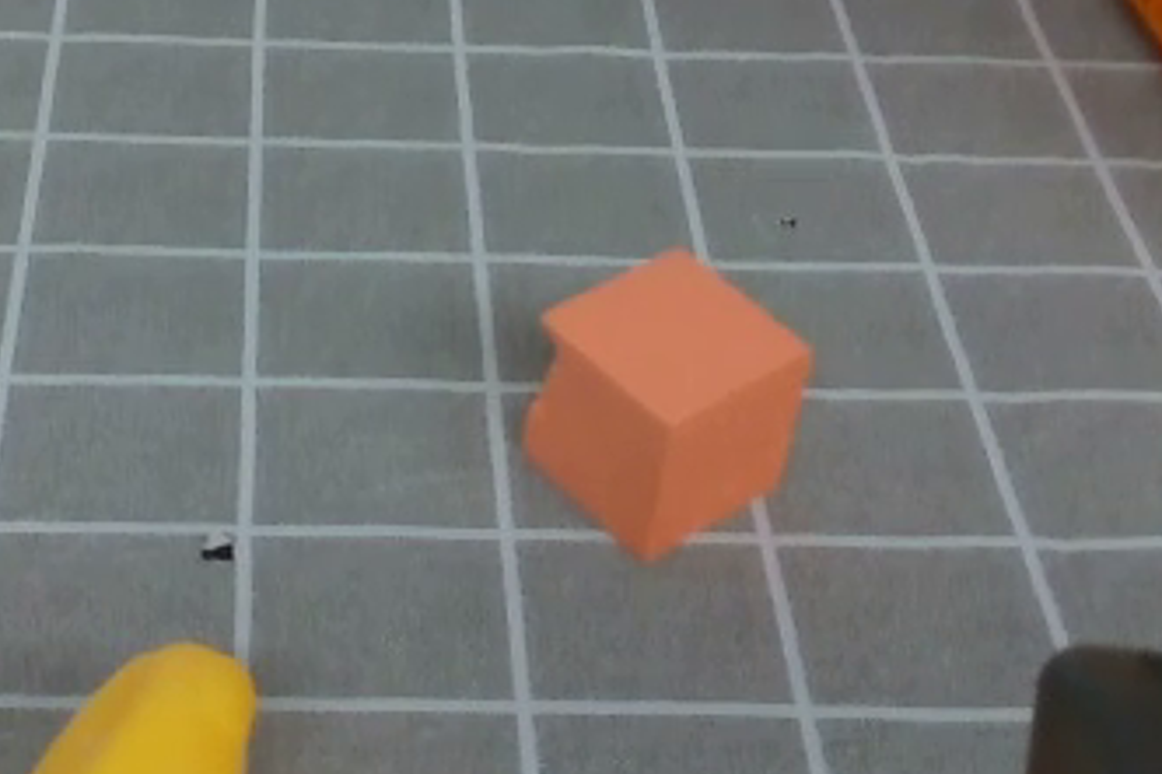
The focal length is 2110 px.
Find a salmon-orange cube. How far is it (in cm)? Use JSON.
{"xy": [666, 411], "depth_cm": 38.0}
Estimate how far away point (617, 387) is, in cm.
38.5
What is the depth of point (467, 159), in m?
0.492
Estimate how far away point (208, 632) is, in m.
0.380
